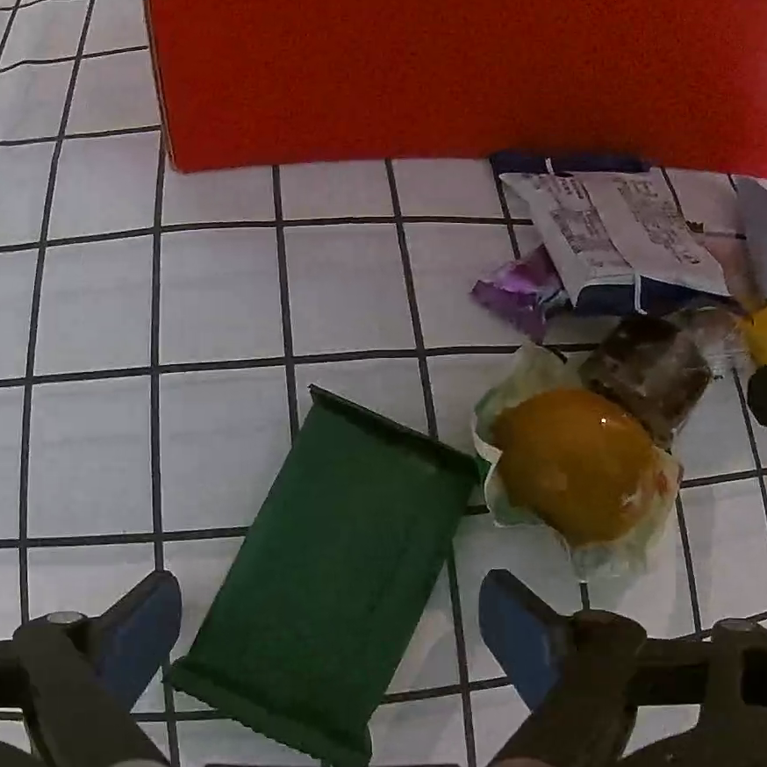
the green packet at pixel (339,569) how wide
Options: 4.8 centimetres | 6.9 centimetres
4.8 centimetres
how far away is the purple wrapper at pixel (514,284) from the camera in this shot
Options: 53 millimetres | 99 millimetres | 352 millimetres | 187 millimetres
187 millimetres
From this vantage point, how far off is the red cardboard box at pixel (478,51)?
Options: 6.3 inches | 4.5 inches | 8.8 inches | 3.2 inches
6.3 inches
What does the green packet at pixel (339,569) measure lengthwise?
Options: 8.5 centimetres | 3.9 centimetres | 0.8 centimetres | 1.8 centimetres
8.5 centimetres
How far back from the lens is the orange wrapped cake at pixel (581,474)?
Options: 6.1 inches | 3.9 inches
6.1 inches
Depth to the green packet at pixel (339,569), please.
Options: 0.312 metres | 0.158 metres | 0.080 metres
0.158 metres
